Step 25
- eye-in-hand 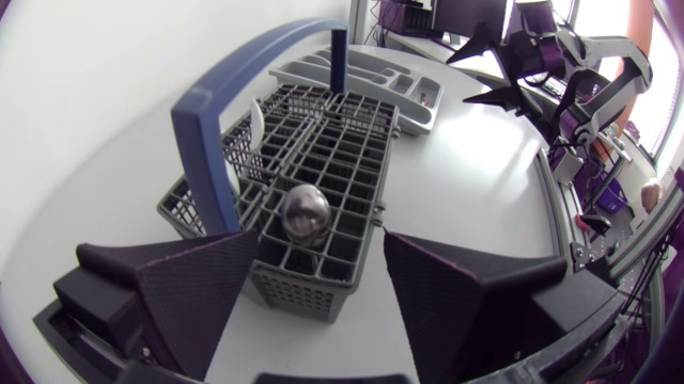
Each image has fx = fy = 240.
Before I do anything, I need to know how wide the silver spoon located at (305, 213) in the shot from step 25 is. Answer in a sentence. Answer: That'd be about 25 mm.
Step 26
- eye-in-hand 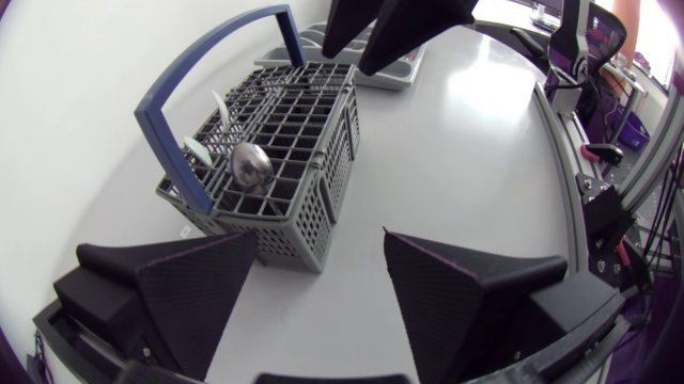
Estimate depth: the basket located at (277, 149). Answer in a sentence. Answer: The camera is 188 mm from the basket located at (277, 149).
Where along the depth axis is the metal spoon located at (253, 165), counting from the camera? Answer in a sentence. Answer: The camera is 149 mm from the metal spoon located at (253, 165).
